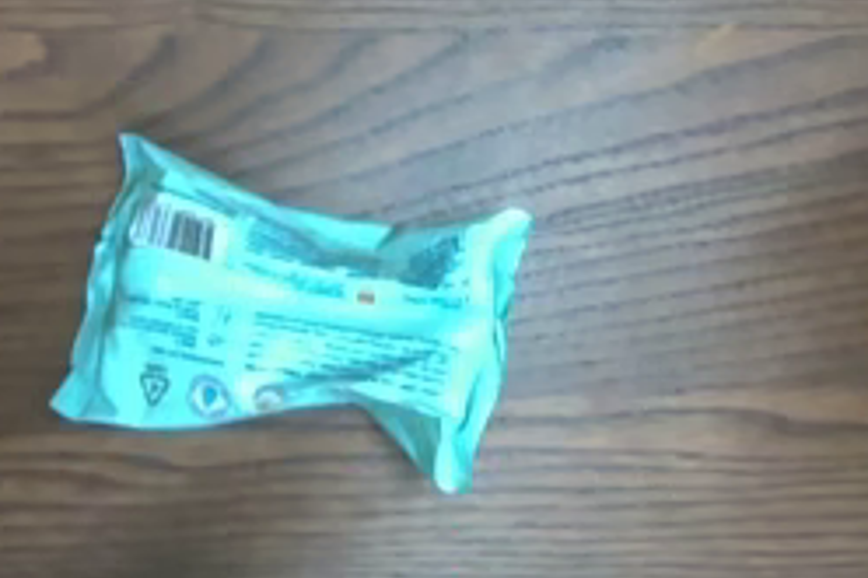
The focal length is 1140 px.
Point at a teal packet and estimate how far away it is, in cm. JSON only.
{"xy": [267, 310], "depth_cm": 32.6}
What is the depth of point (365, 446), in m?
0.357
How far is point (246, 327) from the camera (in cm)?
32.6
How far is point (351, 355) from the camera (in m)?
0.328
